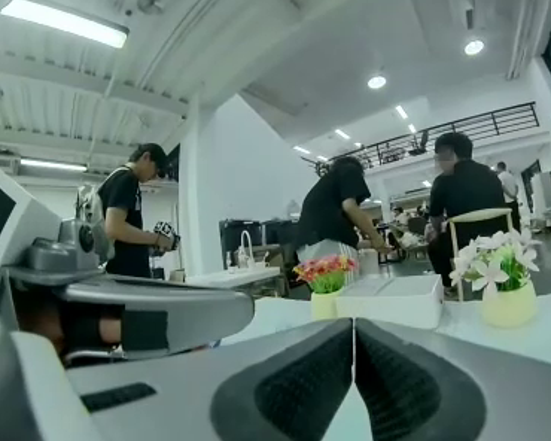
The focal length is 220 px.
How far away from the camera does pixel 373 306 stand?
1.551 feet

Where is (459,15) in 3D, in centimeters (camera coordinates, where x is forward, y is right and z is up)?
(257.1, 344.2, 444.5)

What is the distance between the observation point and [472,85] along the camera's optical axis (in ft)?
13.62

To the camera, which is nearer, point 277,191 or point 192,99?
point 192,99

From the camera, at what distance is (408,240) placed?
1.83 m

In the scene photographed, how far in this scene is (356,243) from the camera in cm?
108.0

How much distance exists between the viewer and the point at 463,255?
35.9 centimetres

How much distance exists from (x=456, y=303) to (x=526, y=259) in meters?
0.27

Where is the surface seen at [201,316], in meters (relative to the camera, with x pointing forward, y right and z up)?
(0.112, -0.038, -0.047)

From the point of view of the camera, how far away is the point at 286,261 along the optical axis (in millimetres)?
2820

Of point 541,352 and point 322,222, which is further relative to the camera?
point 322,222

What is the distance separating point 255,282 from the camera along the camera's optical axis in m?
1.64

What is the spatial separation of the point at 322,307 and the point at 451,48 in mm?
7126

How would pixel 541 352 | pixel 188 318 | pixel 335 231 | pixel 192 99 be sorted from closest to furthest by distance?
pixel 188 318
pixel 541 352
pixel 335 231
pixel 192 99

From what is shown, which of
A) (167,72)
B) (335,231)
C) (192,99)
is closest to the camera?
(335,231)

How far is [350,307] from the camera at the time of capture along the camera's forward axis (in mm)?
517

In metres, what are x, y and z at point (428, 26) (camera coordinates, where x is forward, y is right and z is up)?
(3.364, 3.178, 4.676)

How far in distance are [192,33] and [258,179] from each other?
2487mm

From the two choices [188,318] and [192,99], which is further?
[192,99]

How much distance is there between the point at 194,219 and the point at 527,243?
2.51 metres

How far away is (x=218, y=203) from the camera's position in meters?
2.54

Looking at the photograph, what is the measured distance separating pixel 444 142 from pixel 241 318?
4.899 ft

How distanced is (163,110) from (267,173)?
205.3 centimetres
